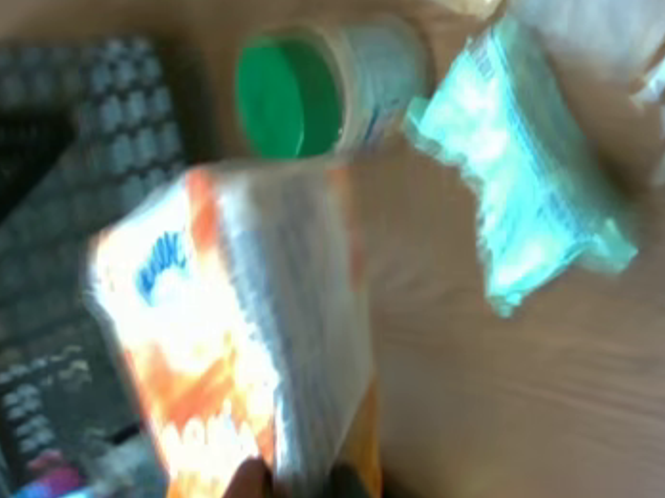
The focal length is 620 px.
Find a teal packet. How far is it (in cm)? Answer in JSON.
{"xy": [495, 126], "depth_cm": 26.7}
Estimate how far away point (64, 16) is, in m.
0.822
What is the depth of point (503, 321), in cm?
34.0
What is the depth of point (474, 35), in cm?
29.6
